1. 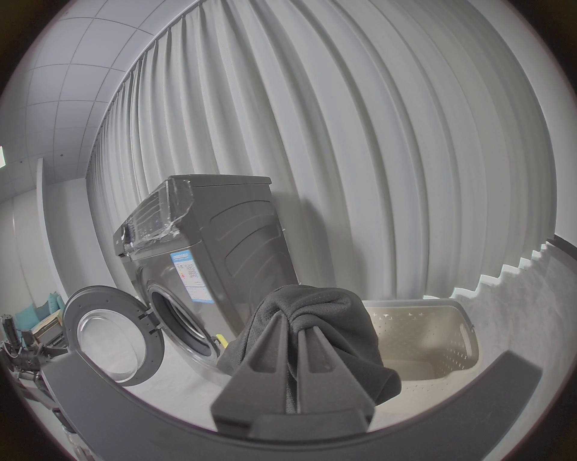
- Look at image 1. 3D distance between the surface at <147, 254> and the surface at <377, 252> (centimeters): 85.3
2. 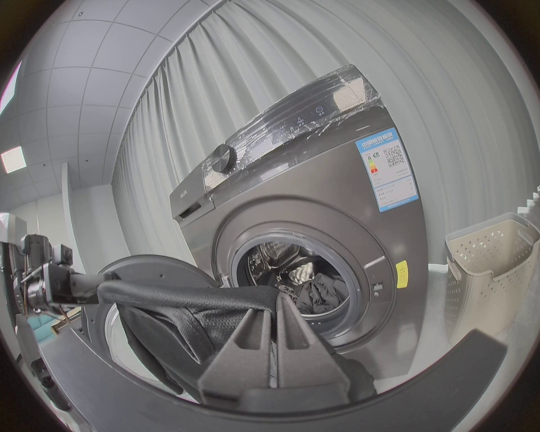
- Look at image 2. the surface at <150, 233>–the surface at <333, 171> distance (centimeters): 227.1
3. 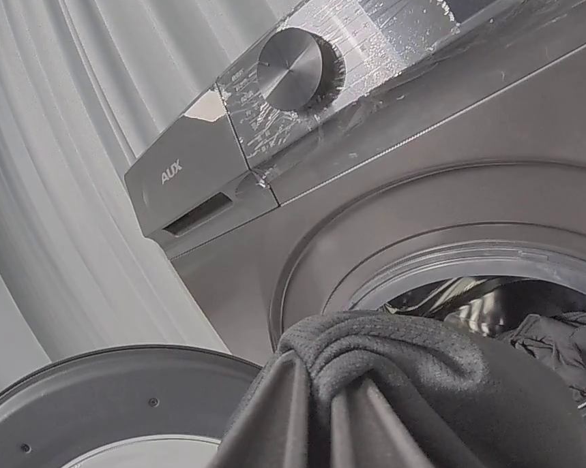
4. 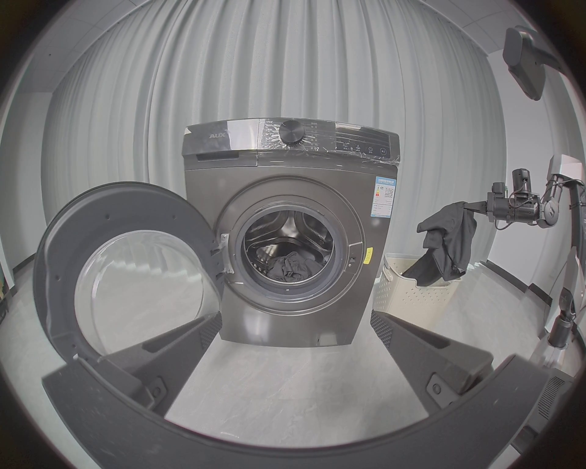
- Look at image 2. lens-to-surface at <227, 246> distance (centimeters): 36.5
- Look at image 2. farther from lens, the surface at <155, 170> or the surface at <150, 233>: surface at <150, 233>
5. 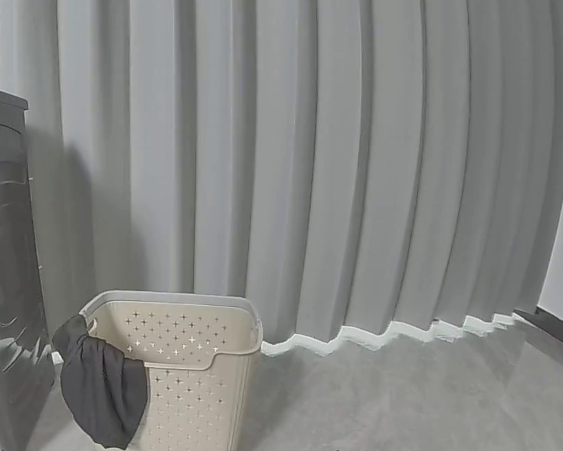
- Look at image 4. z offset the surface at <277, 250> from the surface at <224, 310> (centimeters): 24.5
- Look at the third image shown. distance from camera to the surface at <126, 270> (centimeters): 152.1
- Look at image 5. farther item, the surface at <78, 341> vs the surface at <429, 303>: surface at <429, 303>
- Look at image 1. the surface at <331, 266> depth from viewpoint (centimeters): 73.3
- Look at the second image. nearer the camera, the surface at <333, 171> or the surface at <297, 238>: surface at <333, 171>
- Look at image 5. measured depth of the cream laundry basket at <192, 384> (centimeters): 61.3
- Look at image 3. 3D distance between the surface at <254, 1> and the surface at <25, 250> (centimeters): 243.5
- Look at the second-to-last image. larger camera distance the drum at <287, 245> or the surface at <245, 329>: drum at <287, 245>
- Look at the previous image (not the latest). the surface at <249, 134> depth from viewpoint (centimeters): 34.3
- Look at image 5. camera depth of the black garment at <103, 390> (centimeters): 53.4
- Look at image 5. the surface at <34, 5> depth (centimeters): 80.0
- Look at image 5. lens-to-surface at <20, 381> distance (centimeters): 62.5
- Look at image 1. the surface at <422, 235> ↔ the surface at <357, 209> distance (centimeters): 32.6
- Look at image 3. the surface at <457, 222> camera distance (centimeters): 24.4
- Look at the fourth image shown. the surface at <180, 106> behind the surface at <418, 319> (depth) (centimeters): 9.0
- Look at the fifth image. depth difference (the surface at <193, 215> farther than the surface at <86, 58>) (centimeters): 23.8
